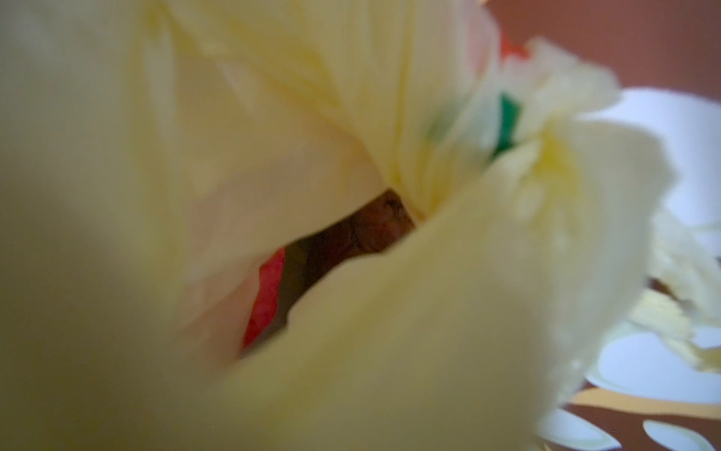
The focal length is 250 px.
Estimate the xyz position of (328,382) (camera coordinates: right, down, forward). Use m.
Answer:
(-0.010, 0.048, 0.081)

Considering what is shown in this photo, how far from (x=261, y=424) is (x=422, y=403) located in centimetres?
4.5

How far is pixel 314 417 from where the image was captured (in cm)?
8.0

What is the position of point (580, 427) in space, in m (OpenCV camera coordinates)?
(0.178, 0.153, 0.202)

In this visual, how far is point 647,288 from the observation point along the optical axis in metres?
0.122

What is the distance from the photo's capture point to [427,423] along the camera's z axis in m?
0.062

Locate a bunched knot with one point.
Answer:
(545, 152)

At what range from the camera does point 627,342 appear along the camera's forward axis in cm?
14.0

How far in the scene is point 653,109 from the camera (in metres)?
0.088

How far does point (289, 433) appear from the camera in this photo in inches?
2.36

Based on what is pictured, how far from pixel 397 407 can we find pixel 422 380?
0.043ft

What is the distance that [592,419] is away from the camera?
191mm

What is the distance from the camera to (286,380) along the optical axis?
0.078 metres

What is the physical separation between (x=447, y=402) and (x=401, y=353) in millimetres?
19
